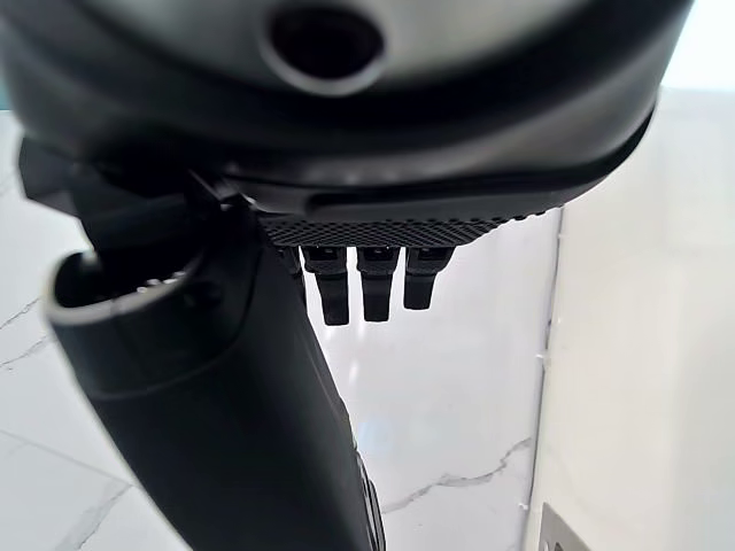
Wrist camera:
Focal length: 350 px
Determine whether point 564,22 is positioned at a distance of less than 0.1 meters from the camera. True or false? True
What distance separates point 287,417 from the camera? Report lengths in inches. That's 2.4 inches.
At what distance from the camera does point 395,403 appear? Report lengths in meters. Close to 0.456 meters.
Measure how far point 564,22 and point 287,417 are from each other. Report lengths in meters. The distance is about 0.071 meters.
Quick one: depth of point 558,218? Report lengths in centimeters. I'd estimate 46.1 centimeters.
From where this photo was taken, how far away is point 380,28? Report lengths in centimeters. 4.5 centimeters.
